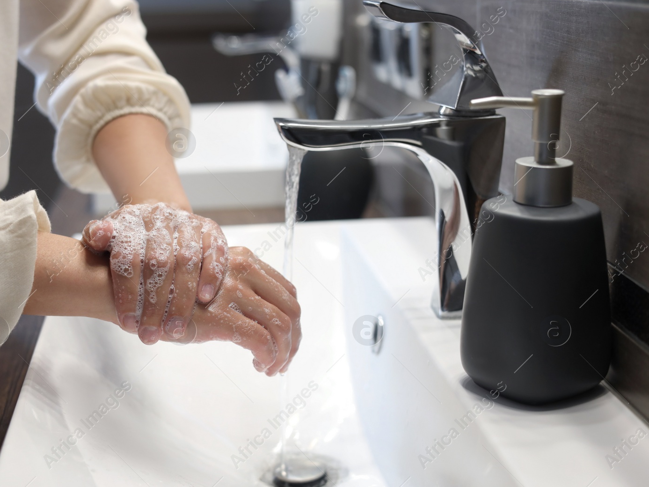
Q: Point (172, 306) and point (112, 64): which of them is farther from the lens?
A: Point (112, 64), it's more distant.
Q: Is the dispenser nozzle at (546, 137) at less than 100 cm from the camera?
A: yes
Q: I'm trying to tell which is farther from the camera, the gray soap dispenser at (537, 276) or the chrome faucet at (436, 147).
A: It would be the chrome faucet.
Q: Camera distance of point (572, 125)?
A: Maybe 53.9 cm.
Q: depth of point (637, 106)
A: Depth: 48.0 cm.
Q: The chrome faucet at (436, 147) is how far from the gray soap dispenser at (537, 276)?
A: I'd say 11.4 cm.
